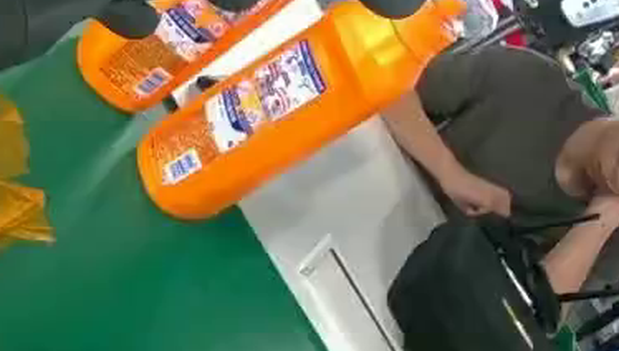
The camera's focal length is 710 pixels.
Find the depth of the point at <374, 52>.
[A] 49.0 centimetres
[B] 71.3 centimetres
A

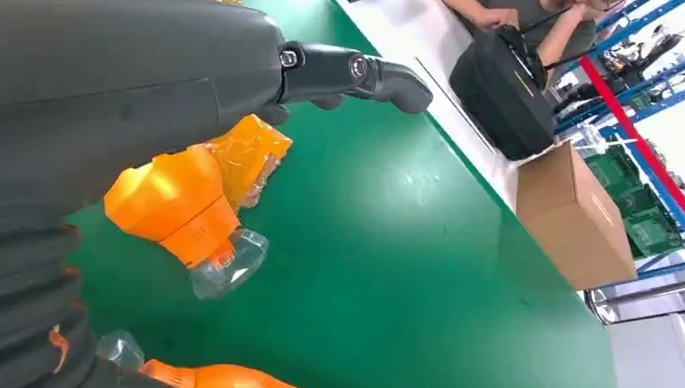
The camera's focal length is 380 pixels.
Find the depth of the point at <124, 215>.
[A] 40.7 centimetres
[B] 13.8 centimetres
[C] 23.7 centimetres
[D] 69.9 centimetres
C

